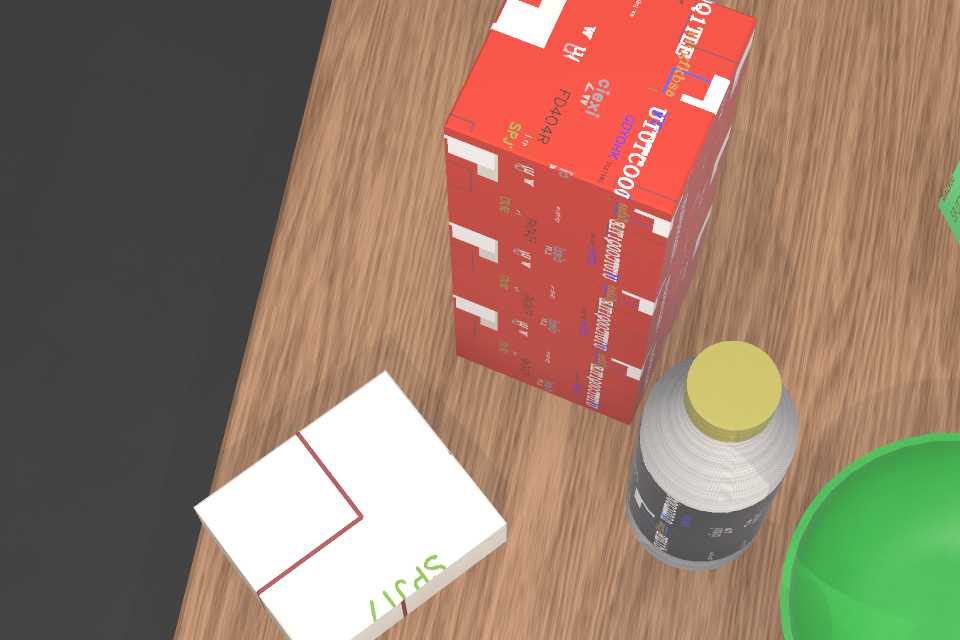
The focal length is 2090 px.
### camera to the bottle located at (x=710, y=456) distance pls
0.676 meters

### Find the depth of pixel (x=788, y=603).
0.739 meters

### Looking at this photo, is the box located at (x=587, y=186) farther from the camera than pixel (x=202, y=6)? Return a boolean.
False

